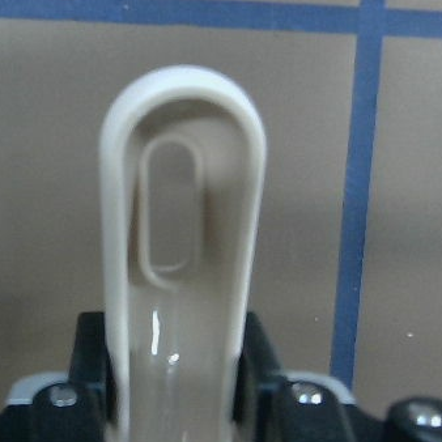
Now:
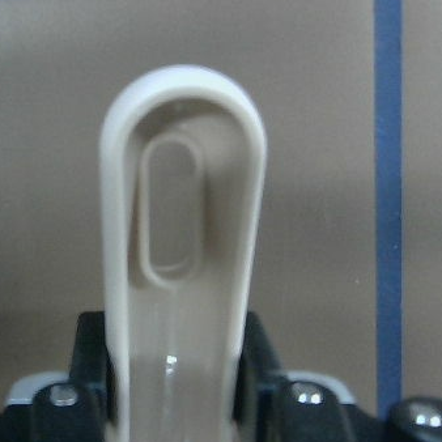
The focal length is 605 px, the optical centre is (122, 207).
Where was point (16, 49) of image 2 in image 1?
[12, 68]
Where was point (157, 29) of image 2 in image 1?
[150, 64]
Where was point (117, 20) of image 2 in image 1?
[112, 51]
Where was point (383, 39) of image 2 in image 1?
[361, 95]
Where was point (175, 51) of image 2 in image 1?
hidden
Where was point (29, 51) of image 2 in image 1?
[25, 72]
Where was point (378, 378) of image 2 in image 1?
hidden
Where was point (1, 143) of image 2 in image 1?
out of view
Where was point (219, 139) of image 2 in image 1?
moved
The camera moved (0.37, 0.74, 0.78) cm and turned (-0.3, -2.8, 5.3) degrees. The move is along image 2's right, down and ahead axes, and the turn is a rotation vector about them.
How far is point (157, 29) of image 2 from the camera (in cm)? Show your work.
Same point in image 1: (150, 64)
Lens distortion: small
Without the rotation = (150, 64) rotated by (0.3, 2.8, -5.3) degrees = (166, 57)
Parallax in y = 57 - 29 = 28 px
Pixels from centre = 57 - 207 = -150 px
Depth = (focal length · move down - pixels from centre · move ahead) / parallax = (605 · 0.74 - (-150) · 0.78) / 28 = (447.7 - (-117)) / 28 = 564.7 / 28 = 20.2 cm
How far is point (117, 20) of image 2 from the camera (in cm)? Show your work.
Same point in image 1: (112, 51)
Lens distortion: small
Without the rotation = (112, 51) rotated by (0.3, 2.8, -5.3) degrees = (127, 48)
Parallax in y = 48 - 20 = 28 px
Pixels from centre = 48 - 207 = -159 px
Depth = (focal length · move down - pixels from centre · move ahead) / parallax = (605 · 0.74 - (-159) · 0.78) / 28 = (447.7 - (-124.02)) / 28 = 571.72 / 28 = 20.4 cm
